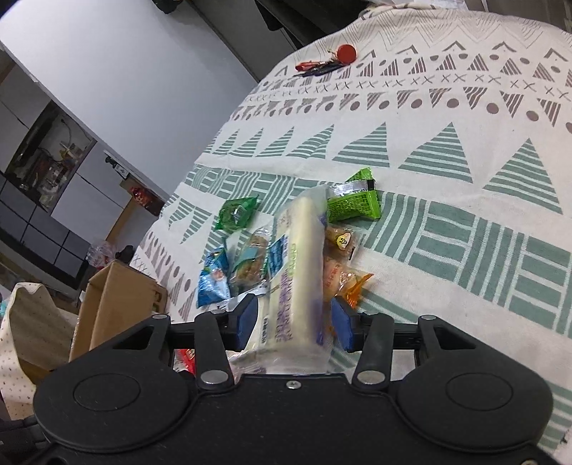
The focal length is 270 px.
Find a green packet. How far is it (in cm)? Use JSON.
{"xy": [235, 214], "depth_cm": 31.8}
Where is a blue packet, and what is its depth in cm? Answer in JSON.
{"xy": [213, 289], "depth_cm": 26.7}
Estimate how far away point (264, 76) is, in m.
1.485
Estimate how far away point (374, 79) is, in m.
0.346
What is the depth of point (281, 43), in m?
1.159
